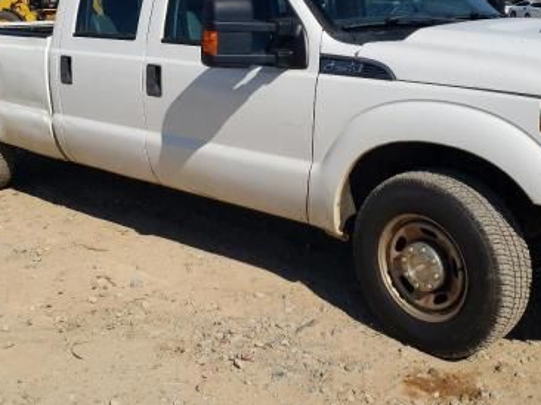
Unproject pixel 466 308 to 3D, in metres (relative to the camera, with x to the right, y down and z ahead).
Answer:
(0.86, 0.46, 3.43)

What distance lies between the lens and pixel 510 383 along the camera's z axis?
3.44 m

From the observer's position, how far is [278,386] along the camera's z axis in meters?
3.46

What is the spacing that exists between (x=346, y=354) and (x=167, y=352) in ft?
2.75

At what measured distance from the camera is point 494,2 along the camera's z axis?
5287mm

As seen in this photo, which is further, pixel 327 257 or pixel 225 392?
pixel 327 257

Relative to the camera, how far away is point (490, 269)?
3.27 metres

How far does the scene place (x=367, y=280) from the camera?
3.81 m

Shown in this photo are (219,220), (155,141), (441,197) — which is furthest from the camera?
(219,220)

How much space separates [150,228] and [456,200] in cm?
278

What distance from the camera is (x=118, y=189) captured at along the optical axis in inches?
260

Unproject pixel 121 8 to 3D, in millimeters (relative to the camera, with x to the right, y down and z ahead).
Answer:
(-926, -1213, 4889)

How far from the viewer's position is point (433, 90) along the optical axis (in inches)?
132

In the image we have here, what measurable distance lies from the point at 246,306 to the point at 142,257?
1.03 meters

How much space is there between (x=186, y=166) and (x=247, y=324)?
1013mm

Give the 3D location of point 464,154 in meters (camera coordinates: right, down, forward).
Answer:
(0.86, -0.21, 3.44)

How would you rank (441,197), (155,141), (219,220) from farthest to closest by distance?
1. (219,220)
2. (155,141)
3. (441,197)

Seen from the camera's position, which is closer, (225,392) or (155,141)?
(225,392)

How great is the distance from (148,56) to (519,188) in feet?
7.64

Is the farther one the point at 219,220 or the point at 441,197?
the point at 219,220

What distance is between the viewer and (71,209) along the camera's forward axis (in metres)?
6.12

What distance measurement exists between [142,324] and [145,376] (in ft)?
1.80

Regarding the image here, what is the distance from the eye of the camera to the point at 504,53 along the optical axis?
3288mm
